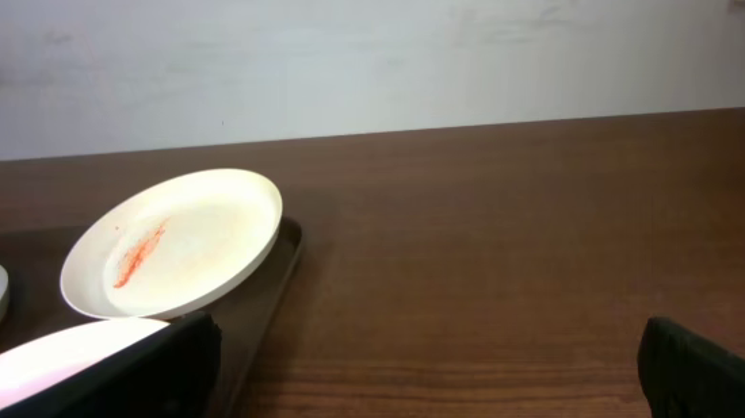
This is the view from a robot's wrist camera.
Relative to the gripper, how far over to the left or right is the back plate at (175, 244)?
0.242 m to the left
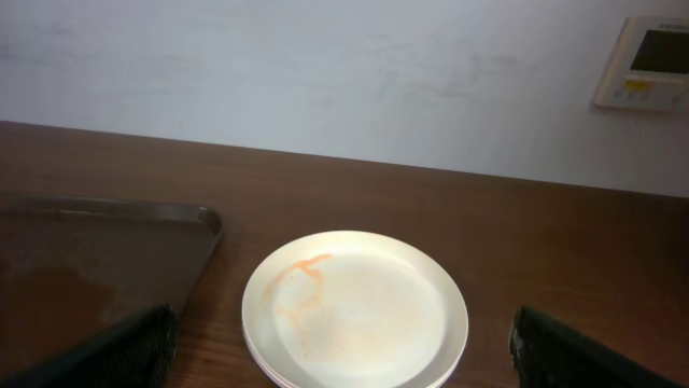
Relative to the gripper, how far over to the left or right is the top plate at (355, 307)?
0.012 m to the right
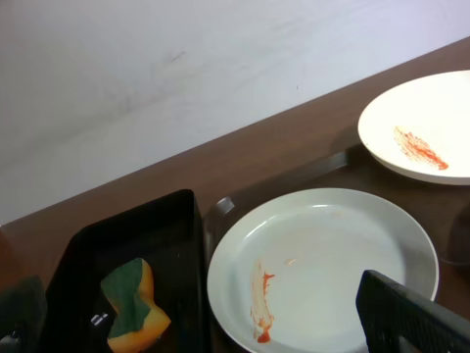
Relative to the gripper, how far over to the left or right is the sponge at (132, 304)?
0.069 m to the left
